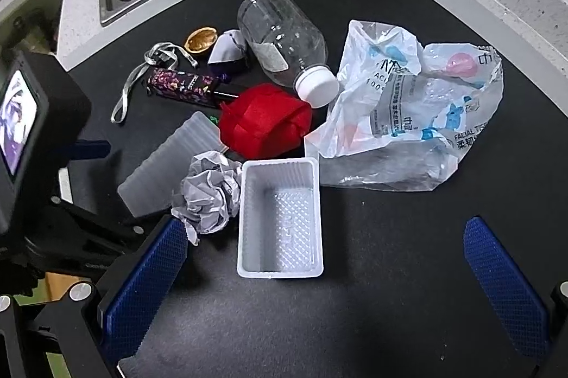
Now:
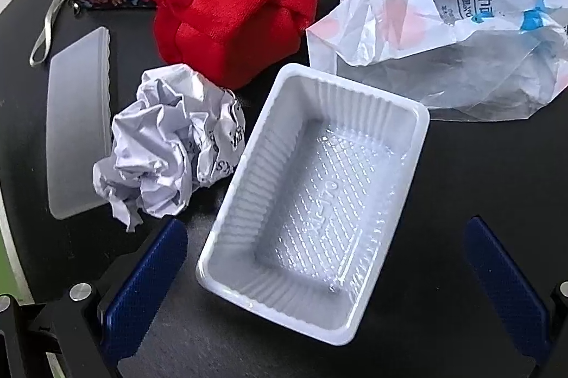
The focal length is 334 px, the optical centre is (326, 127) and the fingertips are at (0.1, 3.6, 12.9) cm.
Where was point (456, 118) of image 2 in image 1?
[385, 189]
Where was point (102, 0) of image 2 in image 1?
[172, 93]
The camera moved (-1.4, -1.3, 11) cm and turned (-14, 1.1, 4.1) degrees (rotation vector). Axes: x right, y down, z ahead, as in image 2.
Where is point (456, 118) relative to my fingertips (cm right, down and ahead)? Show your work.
Same point in image 1: (385, 189)
Lens distortion: small
Without the rotation = (385, 189) rotated by (14, -1.1, -4.1) degrees = (379, 103)
Parallax in x = 379 − 456 = -77 px
Pixels from centre = 379 − 326 = 53 px
Depth = (focal length × move right − pixels from centre × move ahead) ÷ parallax = (334 × (-1.4) − 53 × 11) ÷ (-77) = (-467.6 − 583) ÷ (-77) = -1050.6 ÷ (-77) = 13.6 cm
Right of the camera ≈ 5.6 cm
Down from the camera ≈ -0.4 cm
Offset = (right, down, depth) − fingertips = (5.6, -0.4, 13.6) − (0.1, 3.6, 12.9) = (5.5, -4.0, 0.7) cm
Between the fingers? no
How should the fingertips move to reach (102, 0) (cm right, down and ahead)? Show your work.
Same point in image 1: (172, 93)
Lens distortion: too large to triangulate
Estimated depth ≈ 16.6 cm
Right of the camera ≈ -14.2 cm
Down from the camera ≈ -8.1 cm
Offset = (right, down, depth) − fingertips = (-14.2, -8.1, 16.6) − (0.1, 3.6, 12.9) = (-14.3, -11.7, 3.7) cm
Between the fingers? no
